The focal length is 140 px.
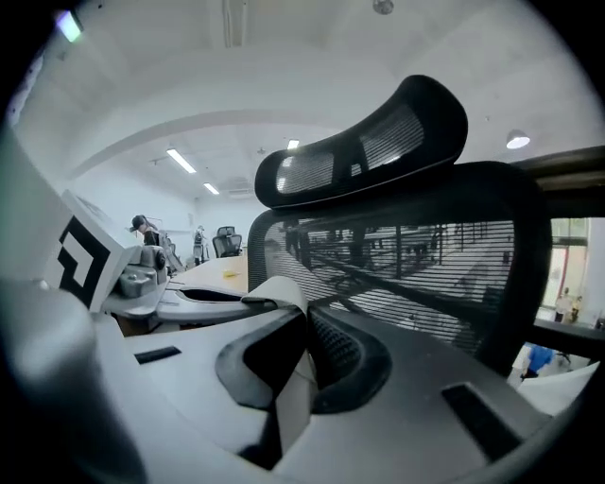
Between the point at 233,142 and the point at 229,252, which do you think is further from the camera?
the point at 233,142

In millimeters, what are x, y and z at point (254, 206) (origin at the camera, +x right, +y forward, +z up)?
(-2009, 5486, 1298)

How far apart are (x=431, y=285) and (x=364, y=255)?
3.74 inches

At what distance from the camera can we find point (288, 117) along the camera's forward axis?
1224 millimetres

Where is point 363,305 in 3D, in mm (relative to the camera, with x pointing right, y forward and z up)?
(87, 192, -100)

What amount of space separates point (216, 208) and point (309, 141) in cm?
436.8

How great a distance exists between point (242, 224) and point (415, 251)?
584.4 cm

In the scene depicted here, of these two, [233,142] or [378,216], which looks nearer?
[378,216]

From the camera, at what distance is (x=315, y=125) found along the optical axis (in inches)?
53.91

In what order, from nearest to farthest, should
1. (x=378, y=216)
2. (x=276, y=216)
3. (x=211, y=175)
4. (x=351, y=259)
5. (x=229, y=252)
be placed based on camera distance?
(x=378, y=216)
(x=351, y=259)
(x=276, y=216)
(x=229, y=252)
(x=211, y=175)

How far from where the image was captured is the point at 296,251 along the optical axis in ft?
0.911

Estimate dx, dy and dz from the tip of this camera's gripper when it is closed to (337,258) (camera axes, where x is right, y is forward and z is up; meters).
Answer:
(0.058, 0.115, 0.022)

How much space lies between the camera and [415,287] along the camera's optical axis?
0.482ft

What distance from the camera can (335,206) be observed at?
22.3cm

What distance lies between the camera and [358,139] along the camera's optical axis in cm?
21.1

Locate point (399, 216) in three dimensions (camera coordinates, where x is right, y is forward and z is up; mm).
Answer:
(117, 157, 27)

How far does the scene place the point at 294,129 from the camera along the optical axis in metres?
2.876

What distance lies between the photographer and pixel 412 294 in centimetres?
14.8

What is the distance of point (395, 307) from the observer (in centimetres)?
16.1

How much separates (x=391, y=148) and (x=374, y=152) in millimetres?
30

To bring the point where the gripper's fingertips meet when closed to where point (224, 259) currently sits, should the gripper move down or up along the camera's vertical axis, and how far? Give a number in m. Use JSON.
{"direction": "down", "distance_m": 0.143}

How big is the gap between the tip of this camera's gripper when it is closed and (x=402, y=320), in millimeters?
153

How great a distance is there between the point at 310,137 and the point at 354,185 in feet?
12.994

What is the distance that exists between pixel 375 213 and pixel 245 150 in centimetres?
434.3

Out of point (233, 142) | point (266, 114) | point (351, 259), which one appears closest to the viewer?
point (351, 259)

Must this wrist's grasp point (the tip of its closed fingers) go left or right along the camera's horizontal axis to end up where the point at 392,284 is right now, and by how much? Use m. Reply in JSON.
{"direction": "right", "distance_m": 0.124}

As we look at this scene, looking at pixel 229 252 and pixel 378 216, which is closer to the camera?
pixel 378 216
